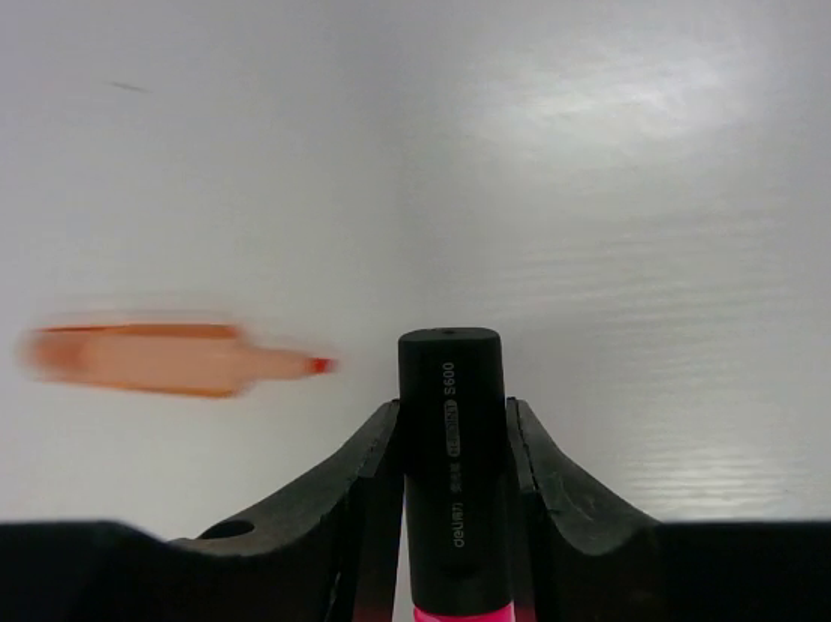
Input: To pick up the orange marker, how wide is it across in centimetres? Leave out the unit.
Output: 2.8
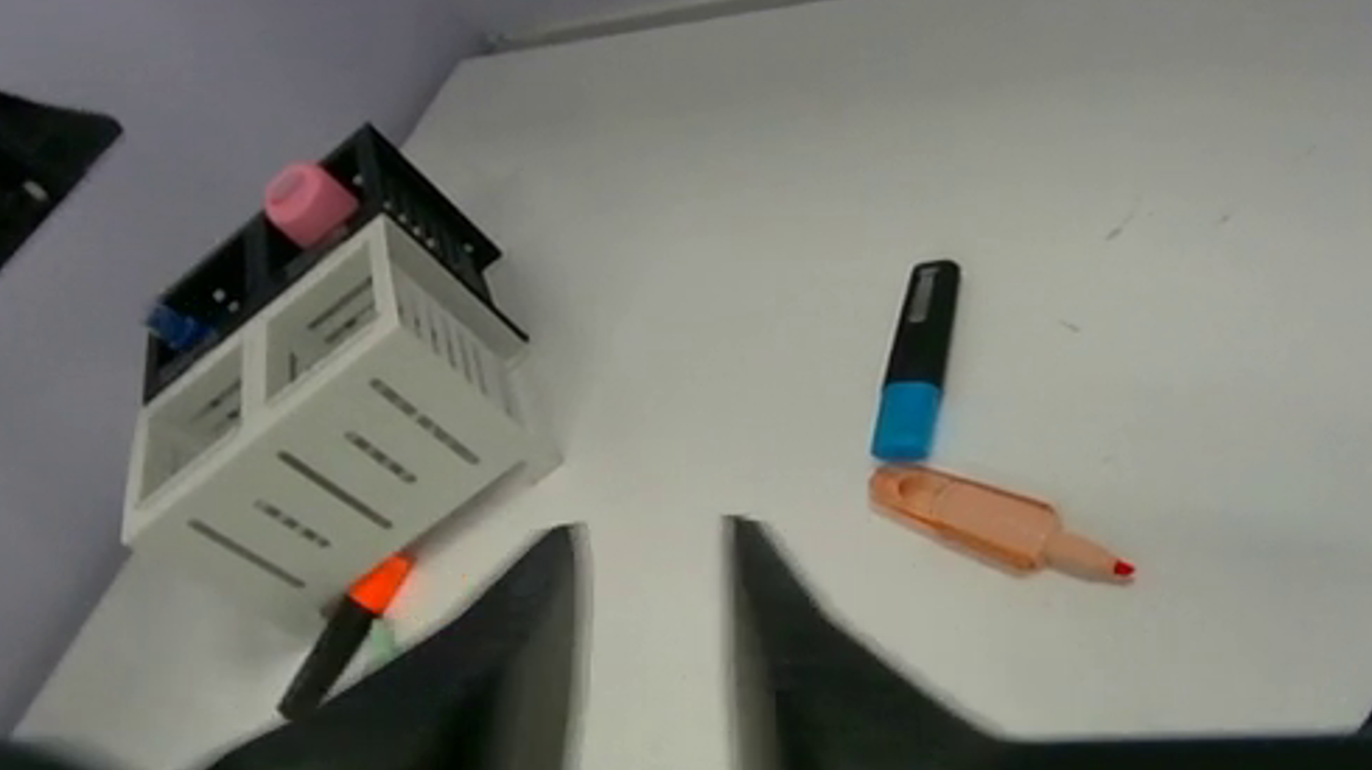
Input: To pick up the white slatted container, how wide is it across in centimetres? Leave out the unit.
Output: 14.6
